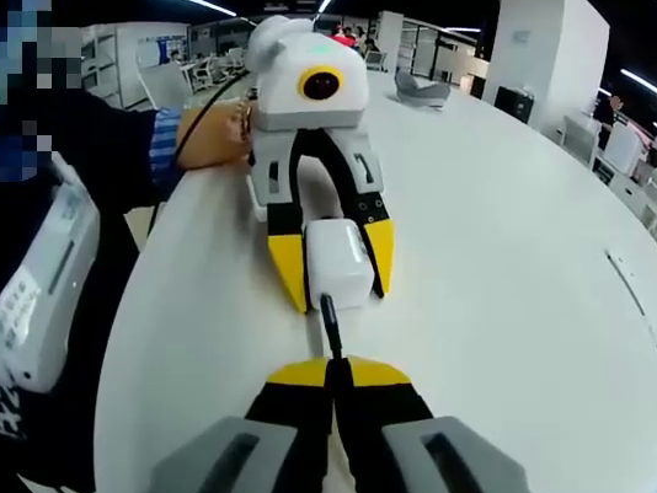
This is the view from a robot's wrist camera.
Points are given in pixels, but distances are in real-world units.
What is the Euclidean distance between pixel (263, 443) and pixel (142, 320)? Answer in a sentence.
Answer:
The actual distance between pixel (263, 443) and pixel (142, 320) is close to 14.1cm.
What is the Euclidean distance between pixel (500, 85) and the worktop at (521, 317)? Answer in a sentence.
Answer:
The actual distance between pixel (500, 85) and the worktop at (521, 317) is close to 341.4cm.
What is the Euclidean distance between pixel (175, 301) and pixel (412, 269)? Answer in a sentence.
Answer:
The actual distance between pixel (175, 301) and pixel (412, 269) is close to 17.5cm.
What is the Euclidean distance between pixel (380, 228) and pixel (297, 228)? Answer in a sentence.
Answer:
The actual distance between pixel (380, 228) and pixel (297, 228) is close to 5.6cm.
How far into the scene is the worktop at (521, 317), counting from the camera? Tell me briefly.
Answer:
Measured from the camera, the worktop at (521, 317) is 15.7cm away.
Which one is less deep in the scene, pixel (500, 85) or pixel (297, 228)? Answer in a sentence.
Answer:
From the camera's viewpoint, the closer of pixel (500, 85) and pixel (297, 228) is pixel (297, 228).
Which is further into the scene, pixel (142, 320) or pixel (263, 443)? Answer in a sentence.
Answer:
Looking at pixel (142, 320) and pixel (263, 443), the one further back is pixel (142, 320).
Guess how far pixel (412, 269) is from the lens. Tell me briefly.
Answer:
The range from the camera to pixel (412, 269) is 18.9cm.
